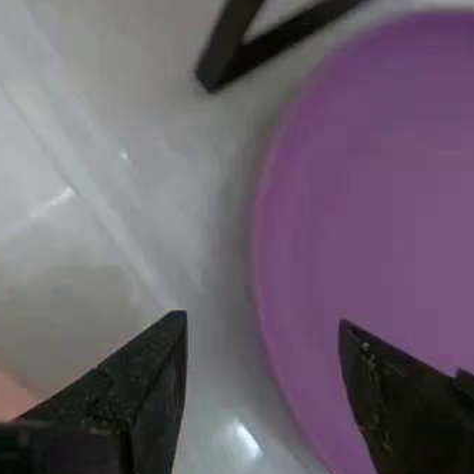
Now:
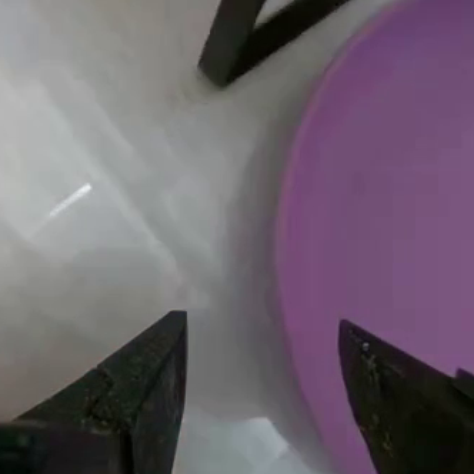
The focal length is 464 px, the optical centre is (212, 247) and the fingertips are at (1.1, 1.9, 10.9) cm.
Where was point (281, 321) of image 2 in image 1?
[258, 319]
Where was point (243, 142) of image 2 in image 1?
[228, 146]
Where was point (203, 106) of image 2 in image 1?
[193, 110]
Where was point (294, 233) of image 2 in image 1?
[266, 235]
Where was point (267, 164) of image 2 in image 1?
[247, 167]
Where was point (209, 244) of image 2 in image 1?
[186, 246]
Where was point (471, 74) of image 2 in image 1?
[429, 98]
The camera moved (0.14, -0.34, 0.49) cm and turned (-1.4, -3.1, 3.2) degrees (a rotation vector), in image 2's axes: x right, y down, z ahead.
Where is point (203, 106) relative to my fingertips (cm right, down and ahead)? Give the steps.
In image 1: (193, 110)
Lens distortion: small
Corrected for the turn = (193, 110) rotated by (1.4, 3.1, -3.2) degrees = (210, 98)
Shift in y = 98 - 106 = -8 px, too small to triangulate
Estimated depth ≈ 14.5 cm
Right of the camera = (x - centre x) × depth / focal length = (203 - 212) × 14.5 / 464 = -0.3 cm
Down from the camera = (y - centre y) × depth / focal length = (106 - 247) × 14.5 / 464 = -4.4 cm
Offset = (right, down, depth) - fingertips = (-0.3, -4.4, 14.5) - (1.1, 1.9, 10.9) = (-1.4, -6.3, 3.6) cm
Would the fingertips close on that exact spot? no
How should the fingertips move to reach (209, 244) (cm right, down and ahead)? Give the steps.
In image 1: (186, 246)
Lens distortion: small
Corrected for the turn = (186, 246) rotated by (1.4, 3.1, -3.2) degrees = (211, 235)
Shift in y = 235 - 244 = -9 px, too small to triangulate
Estimated depth ≈ 14.3 cm
Right of the camera = (x - centre x) × depth / focal length = (209 - 212) × 14.3 / 464 = -0.1 cm
Down from the camera = (y - centre y) × depth / focal length = (244 - 247) × 14.3 / 464 = -0.1 cm
Offset = (right, down, depth) - fingertips = (-0.1, -0.1, 14.3) - (1.1, 1.9, 10.9) = (-1.2, -2.0, 3.4) cm
Would the fingertips close on that exact spot? no
